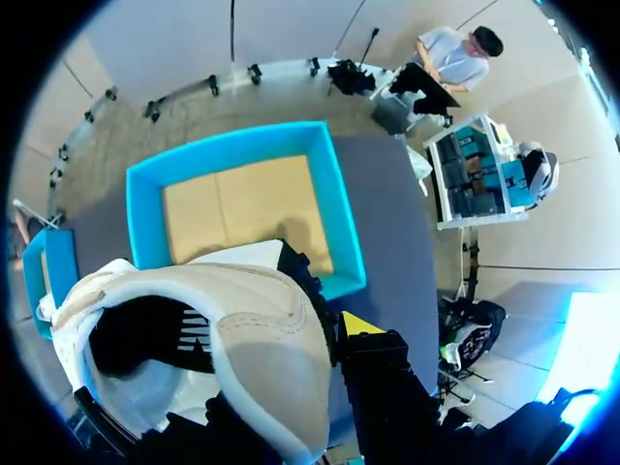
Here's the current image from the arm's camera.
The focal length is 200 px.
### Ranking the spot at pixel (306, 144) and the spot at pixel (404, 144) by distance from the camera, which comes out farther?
The spot at pixel (404, 144), I'd say.

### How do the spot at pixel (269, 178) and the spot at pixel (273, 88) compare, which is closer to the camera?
Going with the spot at pixel (269, 178).

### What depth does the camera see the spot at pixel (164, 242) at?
About 33.6 centimeters.

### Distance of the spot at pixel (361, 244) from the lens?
The spot at pixel (361, 244) sits about 48.9 centimeters away.

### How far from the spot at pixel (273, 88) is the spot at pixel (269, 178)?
129.1 centimeters or so.

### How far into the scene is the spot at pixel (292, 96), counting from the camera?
Roughly 124.2 centimeters.

